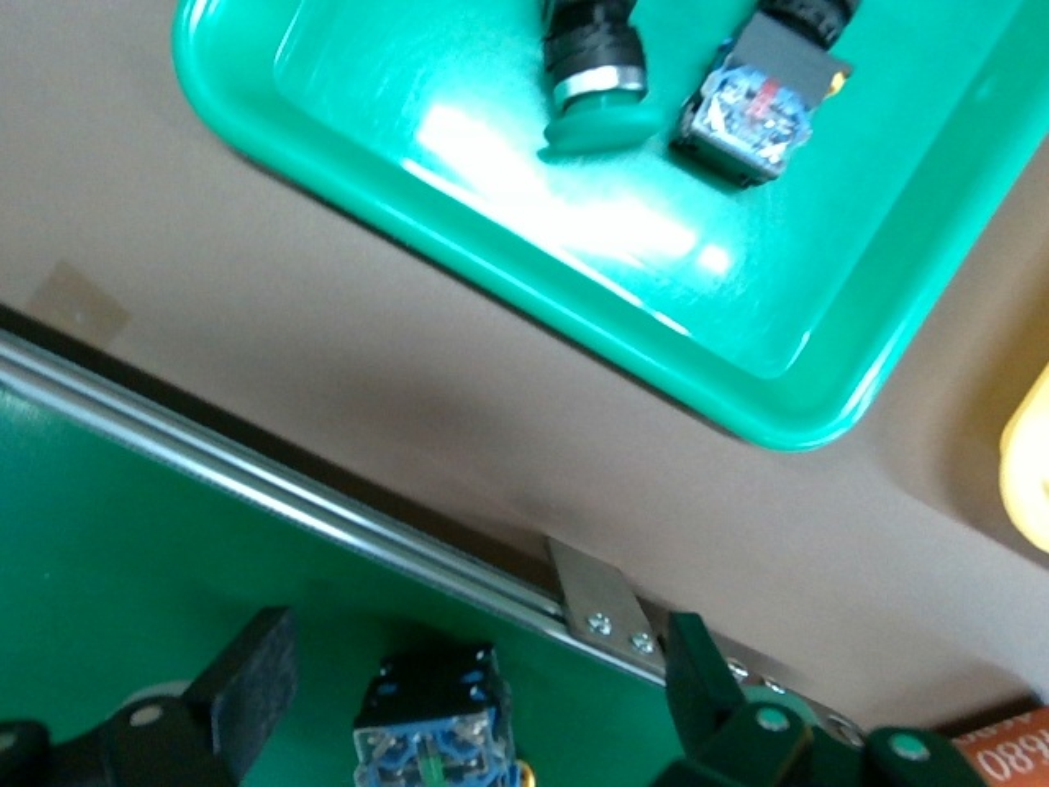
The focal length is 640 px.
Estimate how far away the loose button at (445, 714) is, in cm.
16.0
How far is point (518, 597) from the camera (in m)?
0.19
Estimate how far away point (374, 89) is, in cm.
21.4
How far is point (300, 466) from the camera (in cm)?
23.5
